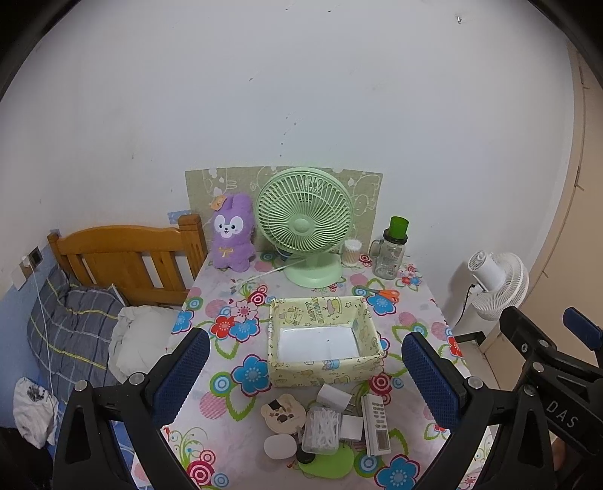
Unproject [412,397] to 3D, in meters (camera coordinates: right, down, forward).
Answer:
(0.222, 0.273, 0.379)

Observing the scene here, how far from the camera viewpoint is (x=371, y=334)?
1.348ft

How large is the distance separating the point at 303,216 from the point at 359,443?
456 mm

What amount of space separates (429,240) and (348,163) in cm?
42.7

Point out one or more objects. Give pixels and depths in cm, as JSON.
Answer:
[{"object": "white remote", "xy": [375, 424], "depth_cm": 31.1}, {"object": "white oval case", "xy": [279, 447], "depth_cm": 29.7}, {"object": "green desk fan", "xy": [305, 226], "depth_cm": 48.4}, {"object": "wooden bed", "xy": [124, 260], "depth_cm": 73.4}, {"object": "small cup", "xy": [351, 253], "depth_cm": 70.1}, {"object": "purple plush rabbit", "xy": [231, 238], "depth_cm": 63.3}]

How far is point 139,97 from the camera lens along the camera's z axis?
42.4cm

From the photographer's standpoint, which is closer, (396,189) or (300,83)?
(300,83)

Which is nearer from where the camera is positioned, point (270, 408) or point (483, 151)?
point (270, 408)

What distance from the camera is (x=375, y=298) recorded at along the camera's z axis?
0.615 metres

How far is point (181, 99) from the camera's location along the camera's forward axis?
462 mm

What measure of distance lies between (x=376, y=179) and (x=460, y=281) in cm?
67.2

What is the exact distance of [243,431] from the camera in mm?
325

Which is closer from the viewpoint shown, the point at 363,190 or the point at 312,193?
the point at 312,193

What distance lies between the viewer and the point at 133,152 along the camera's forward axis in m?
0.531

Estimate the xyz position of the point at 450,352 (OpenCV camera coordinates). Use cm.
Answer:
(36.3, 21.9, 46.1)

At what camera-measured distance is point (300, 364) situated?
1.136 ft

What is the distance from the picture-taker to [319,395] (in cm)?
35.7

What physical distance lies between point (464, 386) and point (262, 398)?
1.340 ft
